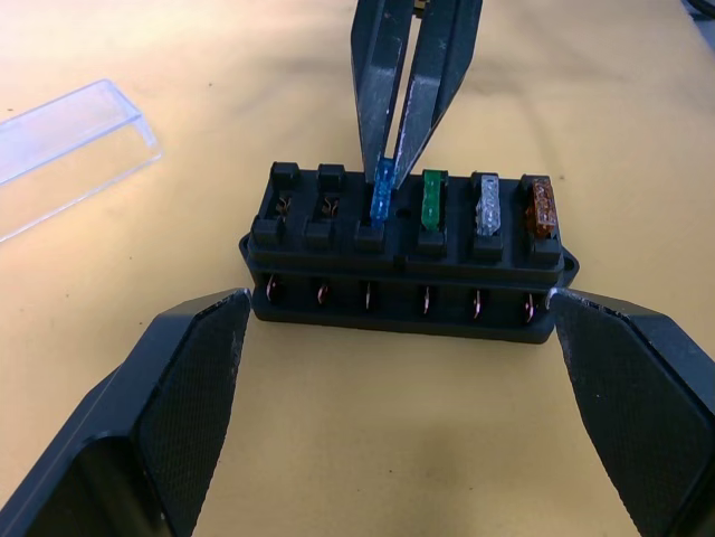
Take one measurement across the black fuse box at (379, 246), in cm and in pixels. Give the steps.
True size ≈ 10.5 cm
Endpoints: (245, 235), (576, 263)
Apparent size = √((576 - 245)² + (263 - 235)²) = 332 px
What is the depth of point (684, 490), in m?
0.060
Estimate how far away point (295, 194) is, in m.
0.134
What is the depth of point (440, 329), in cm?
13.1
